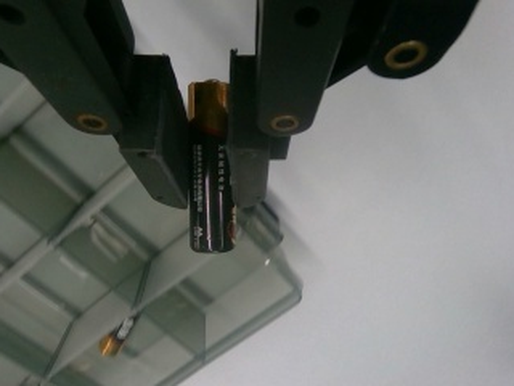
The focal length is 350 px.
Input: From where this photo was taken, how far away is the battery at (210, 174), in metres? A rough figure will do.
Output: ~0.10 m
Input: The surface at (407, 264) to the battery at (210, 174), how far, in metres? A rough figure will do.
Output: ~0.17 m
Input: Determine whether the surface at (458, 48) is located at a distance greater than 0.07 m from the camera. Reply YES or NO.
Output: YES
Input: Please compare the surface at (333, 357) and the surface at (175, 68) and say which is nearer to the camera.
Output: the surface at (175, 68)
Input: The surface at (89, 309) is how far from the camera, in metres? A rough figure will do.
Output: ~0.20 m
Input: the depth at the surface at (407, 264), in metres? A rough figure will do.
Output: ~0.22 m
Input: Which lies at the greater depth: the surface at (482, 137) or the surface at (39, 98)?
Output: the surface at (482, 137)
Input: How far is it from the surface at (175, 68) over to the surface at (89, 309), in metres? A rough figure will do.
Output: ~0.15 m
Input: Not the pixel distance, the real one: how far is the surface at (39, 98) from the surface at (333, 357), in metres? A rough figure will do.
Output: ~0.24 m
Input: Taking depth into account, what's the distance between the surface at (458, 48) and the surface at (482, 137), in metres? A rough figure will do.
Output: ~0.05 m
